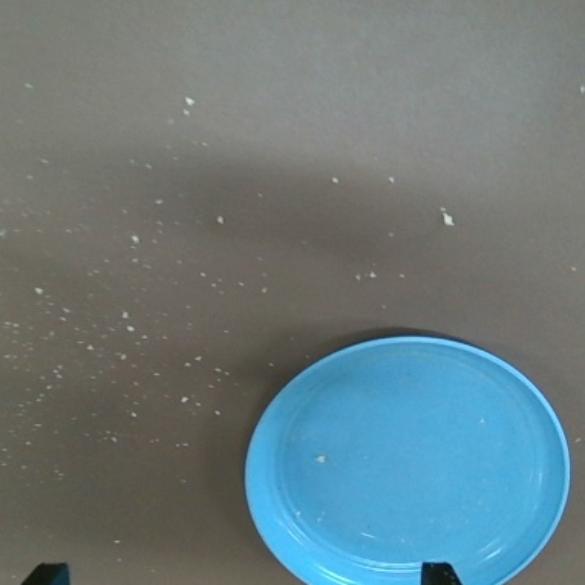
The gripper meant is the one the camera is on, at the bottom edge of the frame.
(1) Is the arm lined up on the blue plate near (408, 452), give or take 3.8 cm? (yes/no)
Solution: no
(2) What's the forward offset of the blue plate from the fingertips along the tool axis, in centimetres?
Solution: 21.4 cm
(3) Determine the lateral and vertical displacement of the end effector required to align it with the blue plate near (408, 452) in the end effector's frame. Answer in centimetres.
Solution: right: 8.8 cm and down: 2.1 cm
